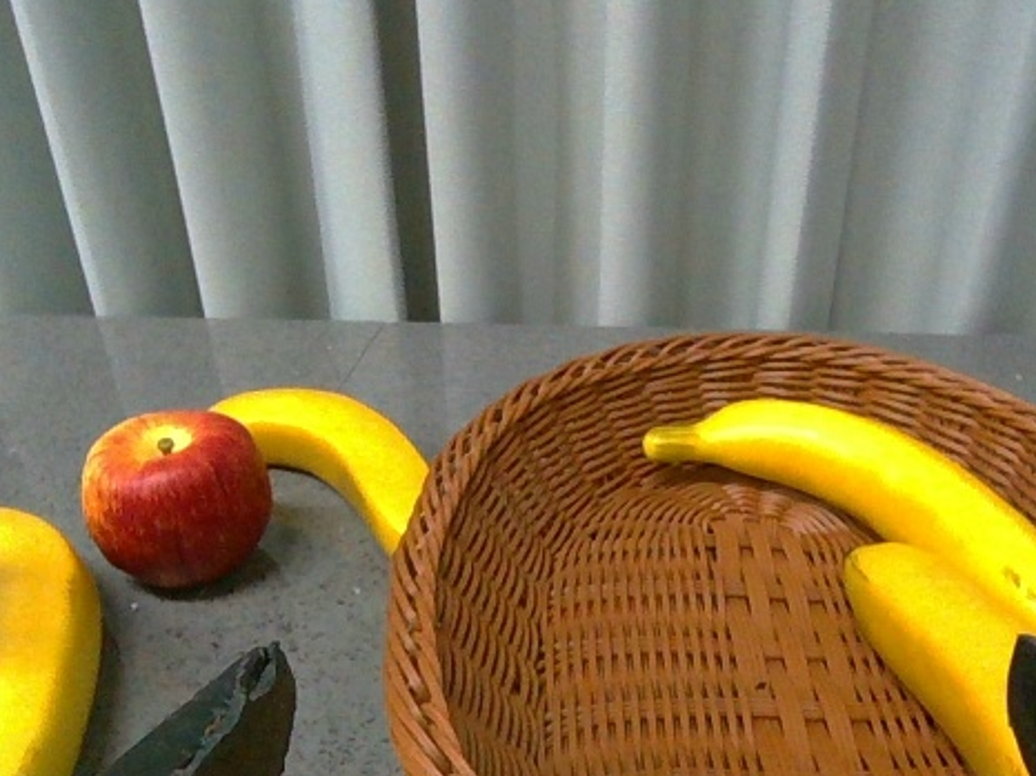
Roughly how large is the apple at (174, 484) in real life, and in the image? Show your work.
Real size ~ 7.1 cm
Edges: (164, 413), (189, 584)
Size in pixels = sqrt((189 - 164)**2 + (584 - 413)**2) = 173 px
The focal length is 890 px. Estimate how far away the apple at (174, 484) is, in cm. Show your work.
Distance = focal length * real size / size in pixels = 890 * 7.1 / 173 = 36.5 cm
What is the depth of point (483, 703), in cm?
26.2
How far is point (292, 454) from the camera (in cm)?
43.2
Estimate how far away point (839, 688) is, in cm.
29.8
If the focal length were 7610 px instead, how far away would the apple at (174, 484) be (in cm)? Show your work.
Distance = focal length * real size / size in pixels = 7610 * 7.1 / 173 = 312.3 cm
